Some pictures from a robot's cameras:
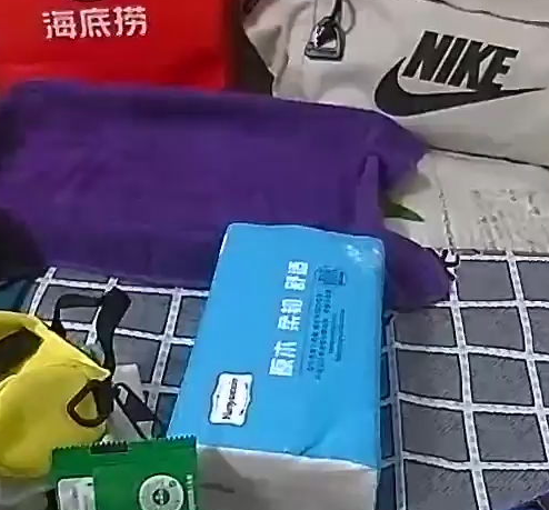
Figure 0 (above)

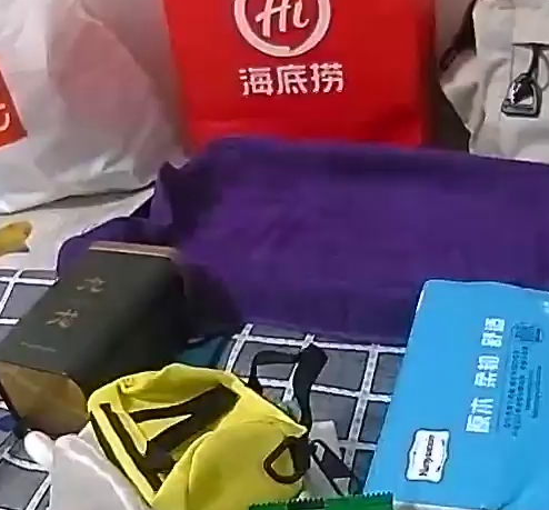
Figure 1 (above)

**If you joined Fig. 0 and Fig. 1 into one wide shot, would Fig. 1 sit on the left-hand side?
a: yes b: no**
a

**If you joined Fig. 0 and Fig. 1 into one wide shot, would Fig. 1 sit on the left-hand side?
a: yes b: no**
a

